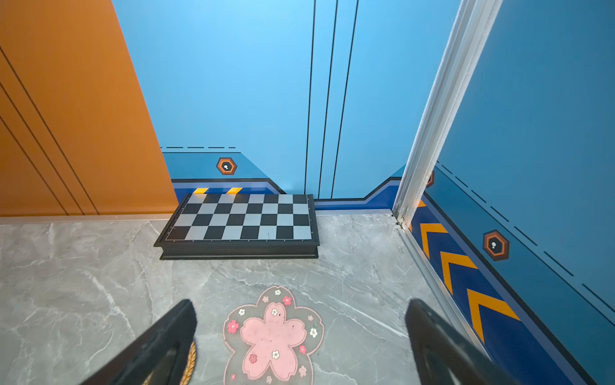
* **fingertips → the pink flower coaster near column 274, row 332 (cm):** 29
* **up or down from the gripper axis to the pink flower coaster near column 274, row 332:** down
